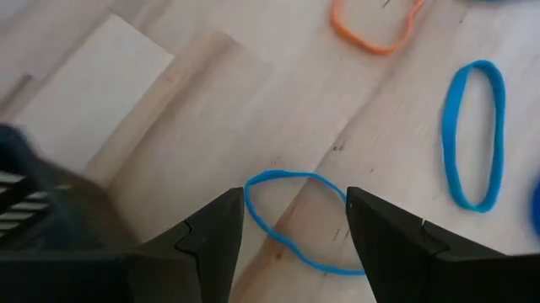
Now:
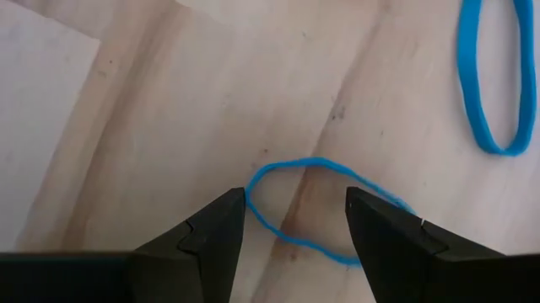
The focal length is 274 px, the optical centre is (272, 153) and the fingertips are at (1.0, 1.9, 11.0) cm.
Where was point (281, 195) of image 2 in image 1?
[280, 200]
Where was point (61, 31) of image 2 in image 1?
[149, 45]
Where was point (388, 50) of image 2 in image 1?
[387, 106]
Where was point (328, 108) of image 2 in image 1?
[331, 140]
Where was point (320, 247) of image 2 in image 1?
[303, 251]
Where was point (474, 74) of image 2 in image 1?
[454, 139]
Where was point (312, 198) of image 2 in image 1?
[305, 207]
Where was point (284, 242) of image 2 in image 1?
[274, 241]
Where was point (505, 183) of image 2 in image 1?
[474, 235]
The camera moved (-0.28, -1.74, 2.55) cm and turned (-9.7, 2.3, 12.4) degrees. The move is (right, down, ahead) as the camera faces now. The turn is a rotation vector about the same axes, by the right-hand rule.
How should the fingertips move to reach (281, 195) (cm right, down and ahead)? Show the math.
In image 1: (280, 200)
Lens distortion: small
With the camera's turn undone = (280, 200) rotated by (9.7, -2.3, -12.4) degrees = (274, 152)
Parallax in y = 152 - 195 = -43 px
Pixels from centre = 152 - 153 = -1 px
Depth = (focal length * move down - pixels from centre * move ahead) / parallax = (274 * (-1.74) - (-1) * 2.55) / (-43) = (-476.76 - (-2.55)) / (-43) = -474.21 / (-43) = 11.0 cm
Right of the camera = (x - centre x) * depth / focal length = (281 - 272) * 11.0 / 274 = 0.4 cm
Down from the camera = (y - centre y) * depth / focal length = (195 - 153) * 11.0 / 274 = 1.7 cm
Offset = (right, down, depth) - fingertips = (0.4, 1.7, 11.0) - (1.0, 1.9, 11.0) = (-0.6, -0.2, 0.0) cm
If I closed now, would that point be between the fingertips? yes
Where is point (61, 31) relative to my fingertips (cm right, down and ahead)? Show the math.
In image 1: (149, 45)
Lens distortion: small
With the camera's turn undone = (149, 45) rotated by (9.7, -2.3, -12.4) degrees = (97, 19)
Parallax in x = 97 - 61 = 36 px
Pixels from centre = 97 - 272 = -175 px
Depth = (focal length * move right - pixels from centre * move ahead) / parallax = (274 * (-0.28) - (-175) * 2.55) / 36 = (-76.72 - (-446.25)) / 36 = 369.53 / 36 = 10.3 cm
Right of the camera ≈ -8.1 cm
Down from the camera ≈ -4.6 cm
Offset = (right, down, depth) - fingertips = (-8.1, -4.6, 10.3) - (1.0, 1.9, 11.0) = (-9.1, -6.5, -0.7) cm
If I closed now, would that point be between the fingertips? no
